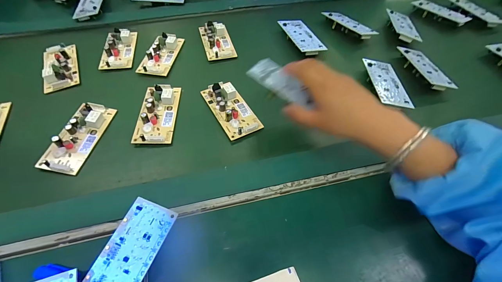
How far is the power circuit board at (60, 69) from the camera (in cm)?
43.1
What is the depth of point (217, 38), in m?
0.471
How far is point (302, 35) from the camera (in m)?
0.470
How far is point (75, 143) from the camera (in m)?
0.336
